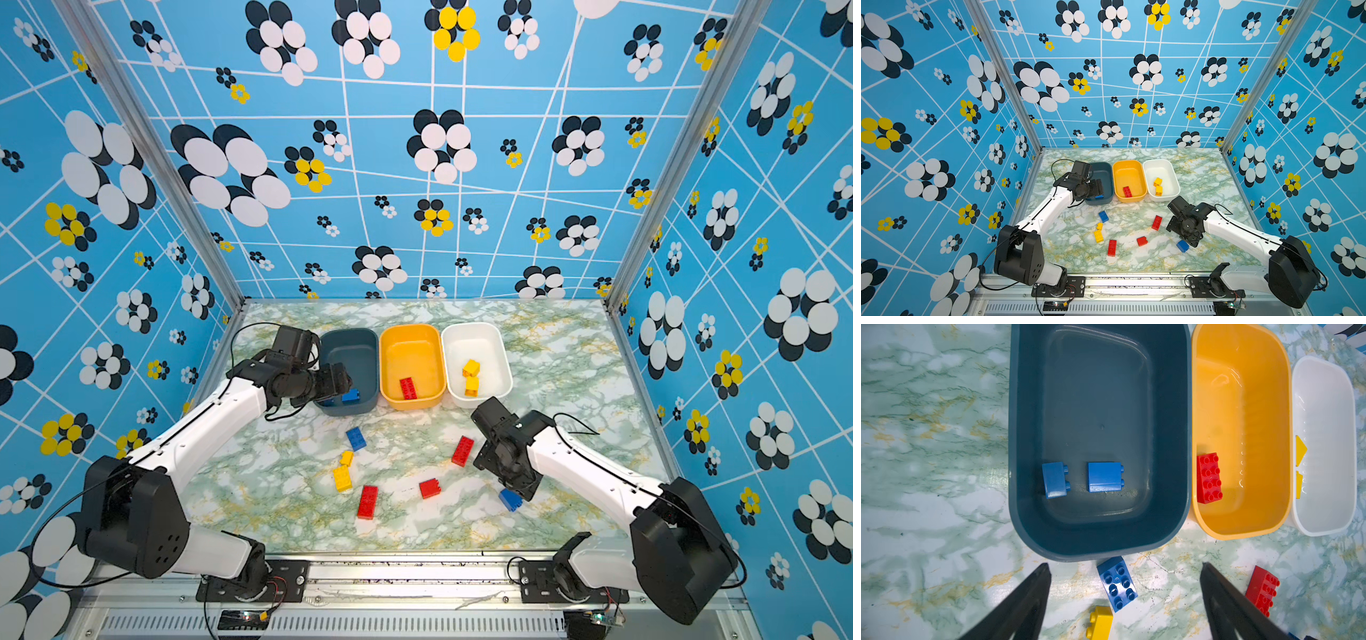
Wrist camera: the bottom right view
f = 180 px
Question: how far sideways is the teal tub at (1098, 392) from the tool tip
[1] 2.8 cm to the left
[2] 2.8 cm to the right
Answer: 1

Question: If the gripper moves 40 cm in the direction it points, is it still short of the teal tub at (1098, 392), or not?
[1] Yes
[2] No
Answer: 2

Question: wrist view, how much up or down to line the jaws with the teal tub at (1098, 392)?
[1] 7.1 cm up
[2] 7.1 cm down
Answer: 1

